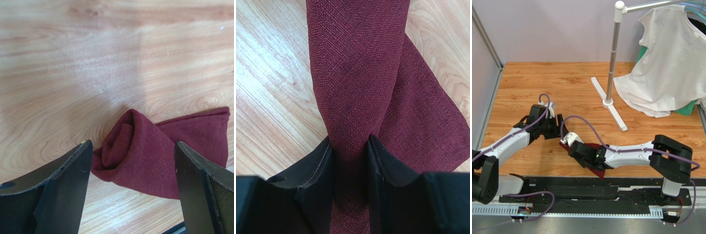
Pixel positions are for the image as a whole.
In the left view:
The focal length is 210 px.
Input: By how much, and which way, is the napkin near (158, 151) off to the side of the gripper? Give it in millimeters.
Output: The side-to-side move that centers the gripper on the napkin near (158, 151) is 24 millimeters to the right.
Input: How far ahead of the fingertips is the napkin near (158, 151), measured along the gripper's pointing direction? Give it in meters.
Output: The approach-axis offset between the TCP and the napkin near (158, 151) is 0.027 meters.
